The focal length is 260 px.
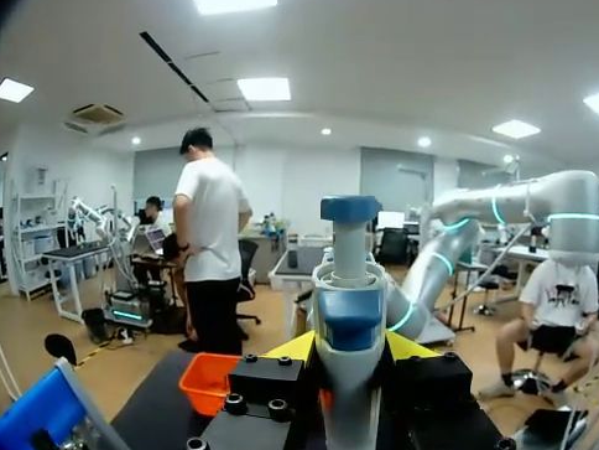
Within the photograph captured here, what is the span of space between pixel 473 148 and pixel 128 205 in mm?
7768

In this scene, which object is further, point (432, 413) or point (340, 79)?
point (340, 79)

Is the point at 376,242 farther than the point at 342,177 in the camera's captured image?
No

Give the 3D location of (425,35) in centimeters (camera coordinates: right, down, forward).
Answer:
(90.4, -154.1, 151.5)

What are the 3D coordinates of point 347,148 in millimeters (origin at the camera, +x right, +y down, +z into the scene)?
(963, -1621, 5307)

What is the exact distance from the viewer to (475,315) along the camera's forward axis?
253.5cm

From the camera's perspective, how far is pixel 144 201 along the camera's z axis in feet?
17.95

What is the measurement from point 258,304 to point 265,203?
2428mm

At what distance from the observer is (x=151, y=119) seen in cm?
359.2

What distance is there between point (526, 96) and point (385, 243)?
3020 mm

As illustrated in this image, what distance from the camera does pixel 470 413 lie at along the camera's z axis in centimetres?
5.1

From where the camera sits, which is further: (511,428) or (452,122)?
(452,122)

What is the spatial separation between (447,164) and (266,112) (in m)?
4.26

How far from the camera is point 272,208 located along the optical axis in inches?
205.45

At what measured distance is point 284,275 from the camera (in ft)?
5.81

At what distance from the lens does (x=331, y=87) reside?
2799mm

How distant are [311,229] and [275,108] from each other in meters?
2.58

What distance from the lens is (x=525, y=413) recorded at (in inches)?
33.31

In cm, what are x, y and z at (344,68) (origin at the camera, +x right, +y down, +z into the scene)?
(39.1, -160.0, 232.3)

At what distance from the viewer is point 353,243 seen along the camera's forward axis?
0.284ft

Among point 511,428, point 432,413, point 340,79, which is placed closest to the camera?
point 432,413

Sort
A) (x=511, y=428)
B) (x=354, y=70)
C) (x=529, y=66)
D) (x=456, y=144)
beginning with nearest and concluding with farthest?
(x=511, y=428) → (x=529, y=66) → (x=354, y=70) → (x=456, y=144)

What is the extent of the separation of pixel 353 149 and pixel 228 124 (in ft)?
8.70
